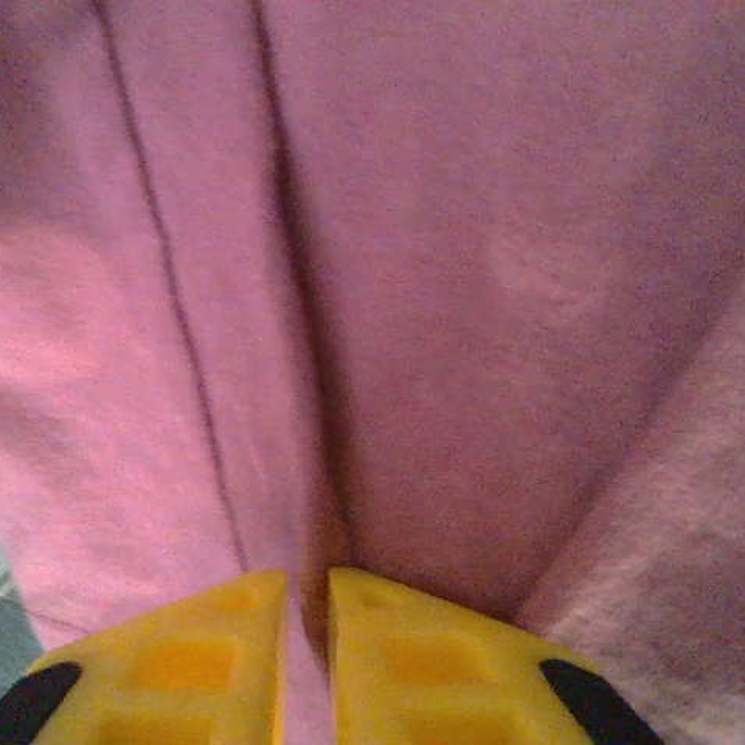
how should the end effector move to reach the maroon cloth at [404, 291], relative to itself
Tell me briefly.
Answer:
Roughly 1.0 cm right, 5.2 cm up and 0.7 cm back.
